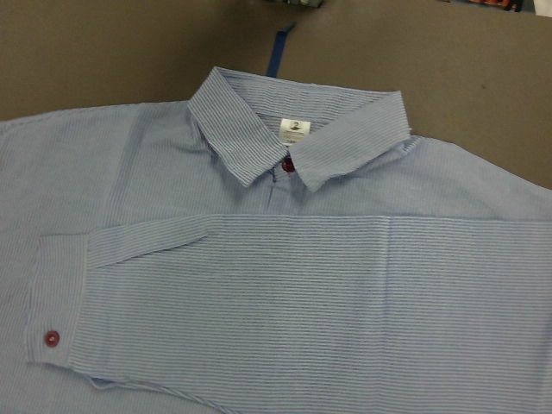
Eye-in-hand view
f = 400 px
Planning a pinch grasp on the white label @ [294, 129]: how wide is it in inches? About 1.0in
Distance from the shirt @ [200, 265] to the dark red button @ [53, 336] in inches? About 5.2in
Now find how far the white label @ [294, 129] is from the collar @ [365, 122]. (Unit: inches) About 2.4in
